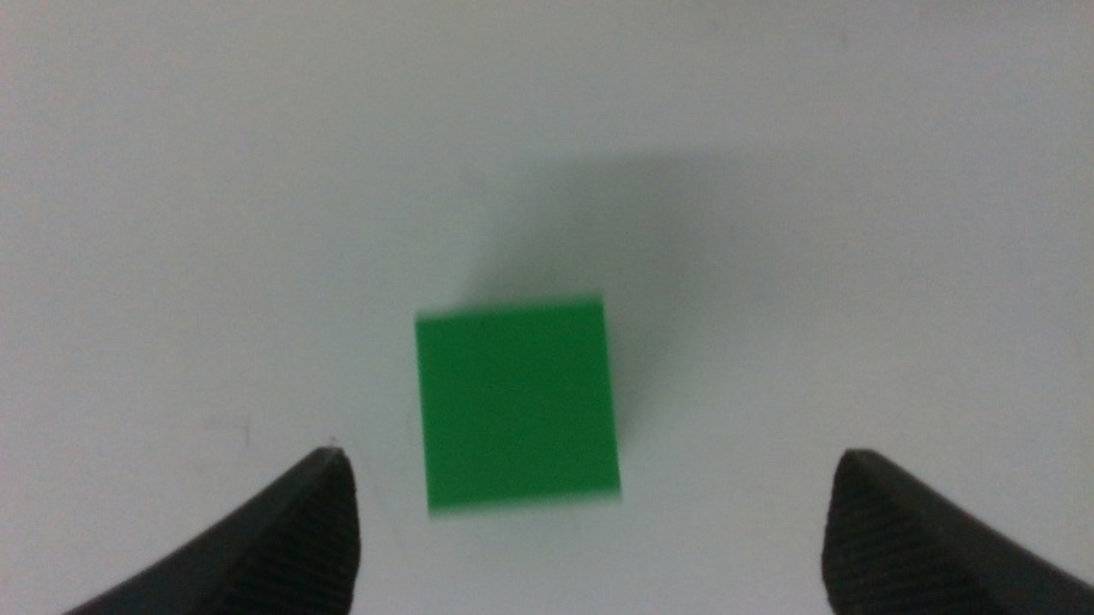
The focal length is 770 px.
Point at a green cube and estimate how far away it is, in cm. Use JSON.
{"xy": [517, 407], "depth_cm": 19.0}
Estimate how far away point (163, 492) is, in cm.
23.2
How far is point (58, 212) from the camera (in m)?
0.240
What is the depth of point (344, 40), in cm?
24.5
